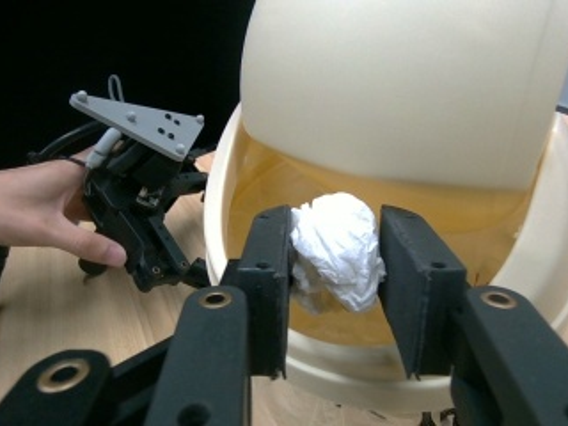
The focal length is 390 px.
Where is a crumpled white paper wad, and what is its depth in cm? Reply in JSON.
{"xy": [336, 249], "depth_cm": 9.1}
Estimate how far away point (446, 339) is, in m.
0.074
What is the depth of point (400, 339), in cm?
8.4
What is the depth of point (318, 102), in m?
0.101
